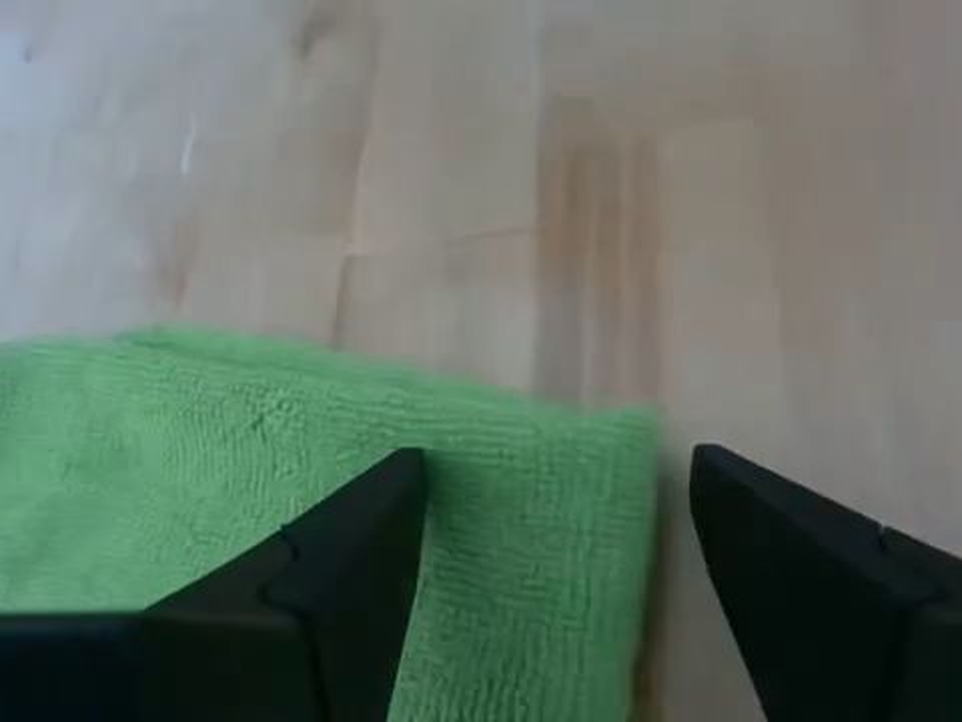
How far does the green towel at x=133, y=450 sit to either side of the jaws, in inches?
About 3.6 in to the left, I think.
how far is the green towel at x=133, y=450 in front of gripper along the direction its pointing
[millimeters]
That'd be 29 mm.
